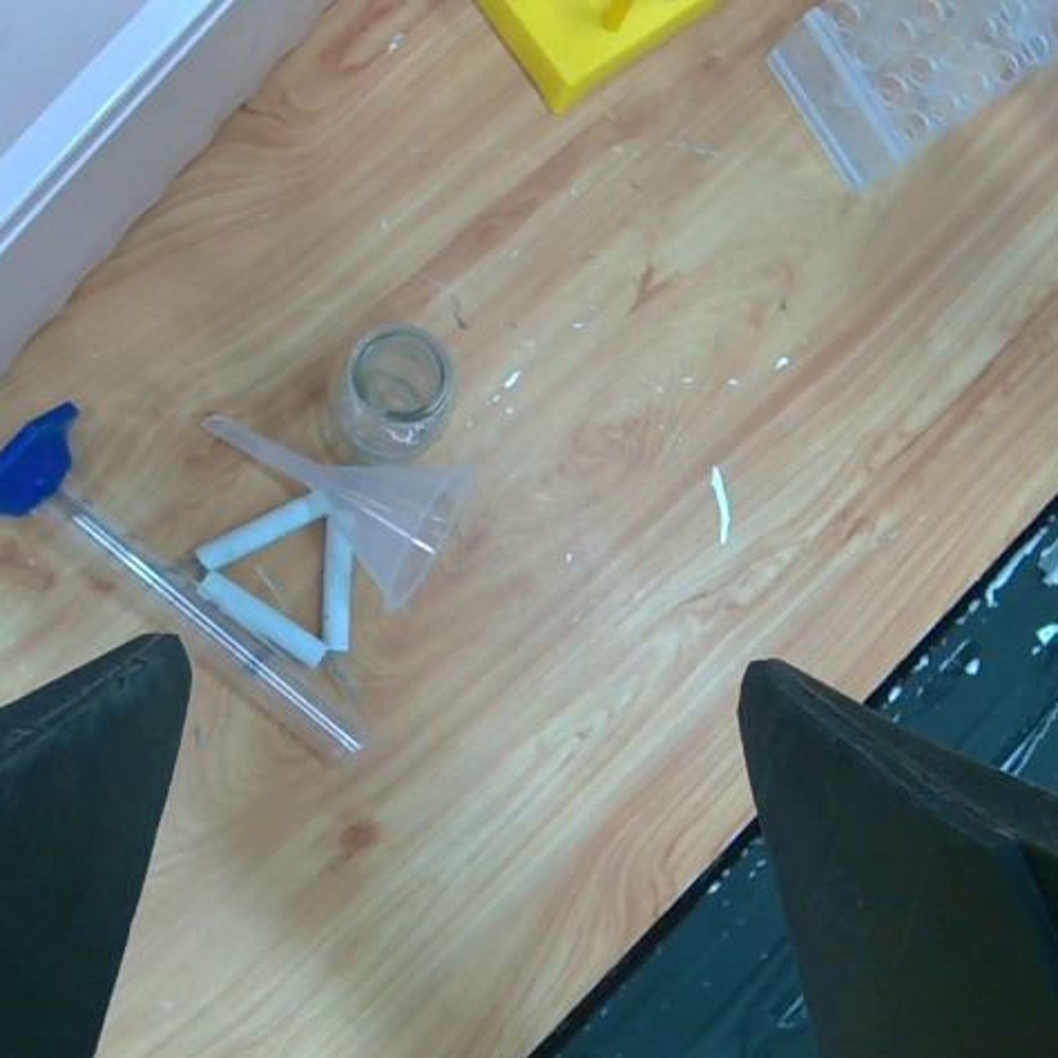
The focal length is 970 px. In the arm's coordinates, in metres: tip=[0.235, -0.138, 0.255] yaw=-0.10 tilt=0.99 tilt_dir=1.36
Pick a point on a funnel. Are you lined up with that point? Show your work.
Funnel: pixel (360, 503)
Going straight down, the gripper lands at: (360, 653)
Gap right in the picture ≈ -0.002 m
Gap up in the picture ≈ 0.059 m
Picture right, in the arm's axes = (cos(yaw), sin(yaw)) = (cos(-0.10), sin(-0.10)) = (0.995, -0.100)
Picture up, in the arm's axes = (-sin(yaw), cos(yaw)) = (0.100, 0.995)
Move = gap right × picture right + gap up × picture up = -0.002 × (0.995, -0.100) + 0.059 × (0.100, 0.995) = (0.004, 0.059) m
Goal = tip + move = (0.235, -0.138) + (0.004, 0.059) = (0.239, -0.079) m
Distance to move = √(0.004² + 0.059²) = 0.059 m
Lined up (within 0.02 m)? 0.059 ≥ 0.02, so no
